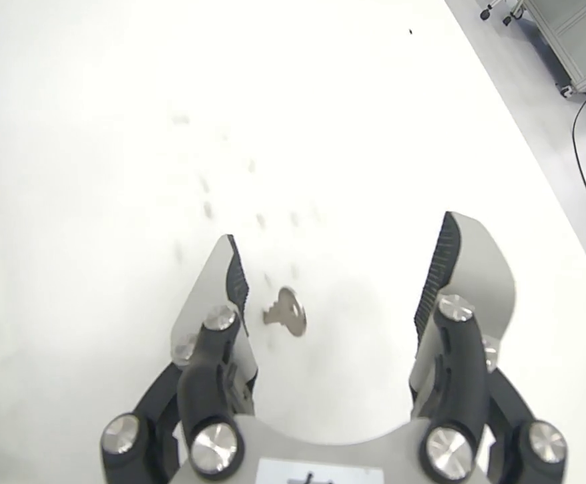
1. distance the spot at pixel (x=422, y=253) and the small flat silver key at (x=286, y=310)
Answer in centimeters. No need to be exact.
10 centimeters.
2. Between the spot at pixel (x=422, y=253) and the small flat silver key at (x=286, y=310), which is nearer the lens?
The small flat silver key at (x=286, y=310).
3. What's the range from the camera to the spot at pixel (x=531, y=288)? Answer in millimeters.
216 millimeters.
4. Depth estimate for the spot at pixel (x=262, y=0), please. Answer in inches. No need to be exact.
8 inches.
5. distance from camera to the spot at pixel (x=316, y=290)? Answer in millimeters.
160 millimeters.
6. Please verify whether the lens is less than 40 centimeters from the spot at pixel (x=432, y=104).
Yes.
